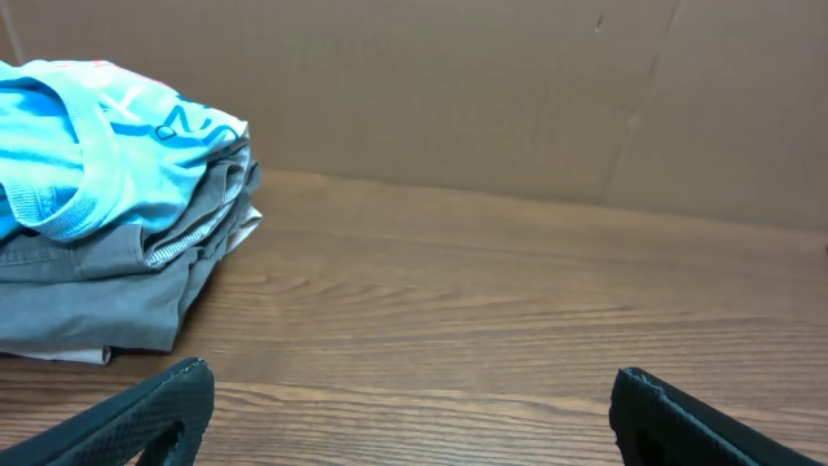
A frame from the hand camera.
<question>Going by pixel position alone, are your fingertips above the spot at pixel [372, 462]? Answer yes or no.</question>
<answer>Yes.</answer>
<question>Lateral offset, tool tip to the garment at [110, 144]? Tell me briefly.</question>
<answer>Close to 0.209 m left.</answer>
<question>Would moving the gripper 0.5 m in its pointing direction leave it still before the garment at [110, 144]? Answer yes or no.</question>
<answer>no</answer>
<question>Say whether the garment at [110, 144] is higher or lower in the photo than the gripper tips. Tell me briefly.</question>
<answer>The garment at [110, 144] is higher in the photo.</answer>
